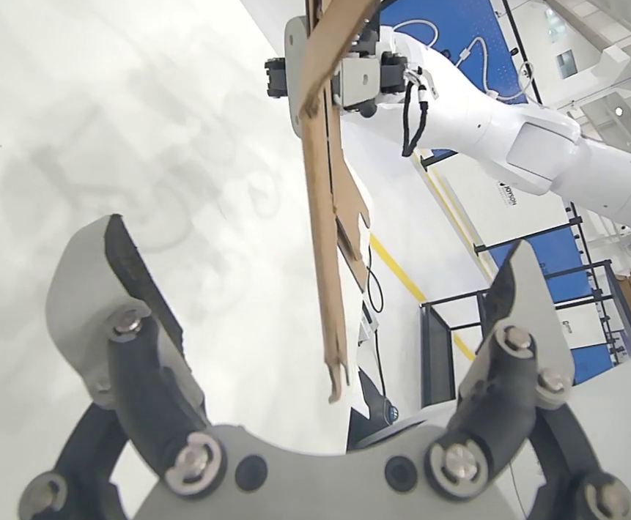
how much behind the spot at (2, 399) is the spot at (447, 97)
Give it in centimetres. Number only.
12.7
need distance the spot at (307, 408) to the spot at (2, 399)
Give it in centimetres. Number only.
29.3
Does the gap between the lens and the spot at (167, 172) exceed 20 cm? True or false?
true
How far do you reckon the spot at (568, 290) is from the spot at (167, 172) in centimetres? Number only.
383.1
Along the viewing direction, how far away is the spot at (218, 415) in centimetres? Number only.
32.4
the depth at the spot at (438, 356) in centimetres? Number only.
218.7
Next: the spot at (307, 408) or the spot at (568, 290), which is closer to the camera?
spot at (307, 408)
